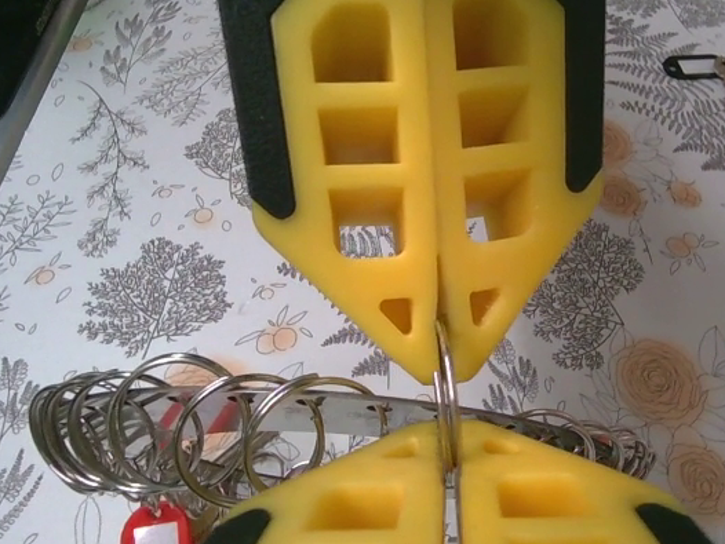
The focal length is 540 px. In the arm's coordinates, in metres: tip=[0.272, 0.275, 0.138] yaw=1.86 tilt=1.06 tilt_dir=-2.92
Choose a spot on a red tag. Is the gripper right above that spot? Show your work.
Red tag: at (156, 541)
Spot straight below the gripper: (450, 446)
Gap right in the image ≈ -0.086 m
Gap up in the image ≈ -0.002 m
Image right, in the arm's axes = (cos(yaw), sin(yaw)) = (cos(1.86), sin(1.86)) = (-0.285, 0.958)
Image up, in the arm's axes = (-sin(yaw), cos(yaw)) = (-0.958, -0.285)
Move = gap right · image right + gap up · image up = -0.086 · (-0.285, 0.958) + (-0.002) · (-0.958, -0.285) = (0.026, -0.082) m
Goal = tip + move = (0.272, 0.275) + (0.026, -0.082) = (0.298, 0.193) m
Length of the move = √(0.026² + (-0.082)²) = 0.086 m
Lined up (within 0.02 m)? 0.086 ≥ 0.02, so no
